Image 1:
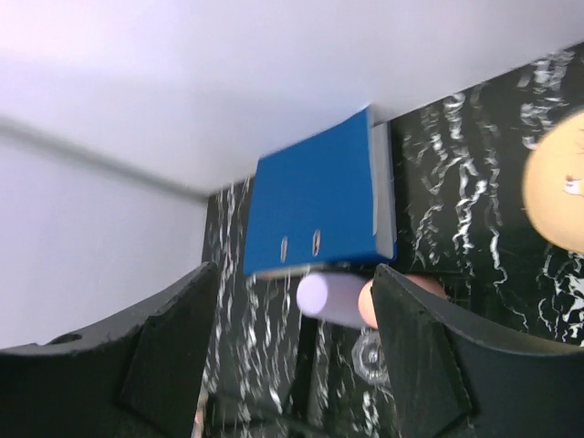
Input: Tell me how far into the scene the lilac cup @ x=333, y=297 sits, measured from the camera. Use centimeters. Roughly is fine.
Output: 51
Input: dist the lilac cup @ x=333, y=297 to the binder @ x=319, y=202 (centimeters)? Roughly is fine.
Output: 22
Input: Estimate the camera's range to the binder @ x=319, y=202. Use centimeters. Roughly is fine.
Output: 67
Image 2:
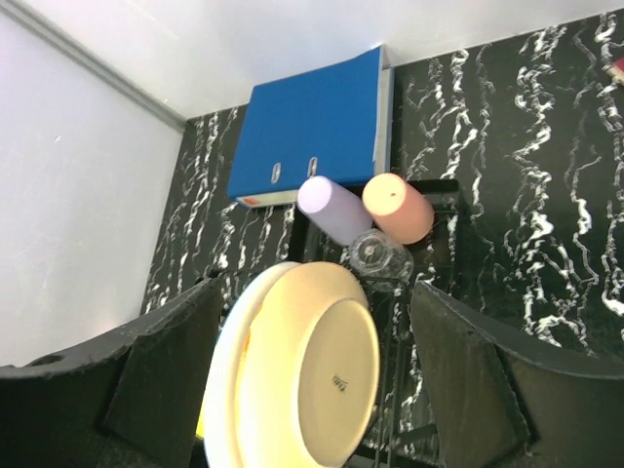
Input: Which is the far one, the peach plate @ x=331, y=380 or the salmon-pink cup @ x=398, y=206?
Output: salmon-pink cup
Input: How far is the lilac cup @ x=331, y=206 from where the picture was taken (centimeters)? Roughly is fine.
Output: 57
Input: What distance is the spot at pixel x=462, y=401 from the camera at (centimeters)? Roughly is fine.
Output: 9
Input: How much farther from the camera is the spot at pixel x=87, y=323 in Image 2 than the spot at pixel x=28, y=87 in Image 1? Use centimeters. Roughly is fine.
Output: 20
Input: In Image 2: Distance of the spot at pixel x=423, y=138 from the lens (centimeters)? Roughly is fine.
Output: 69
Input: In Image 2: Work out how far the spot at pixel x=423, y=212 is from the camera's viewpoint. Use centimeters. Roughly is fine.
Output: 57
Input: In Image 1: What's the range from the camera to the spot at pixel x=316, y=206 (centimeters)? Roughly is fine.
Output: 67
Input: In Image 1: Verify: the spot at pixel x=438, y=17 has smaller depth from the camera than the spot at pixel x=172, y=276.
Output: Yes
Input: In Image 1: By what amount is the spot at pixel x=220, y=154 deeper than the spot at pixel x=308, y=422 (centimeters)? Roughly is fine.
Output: 20
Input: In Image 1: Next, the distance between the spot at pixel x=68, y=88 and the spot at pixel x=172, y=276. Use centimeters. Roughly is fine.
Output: 52
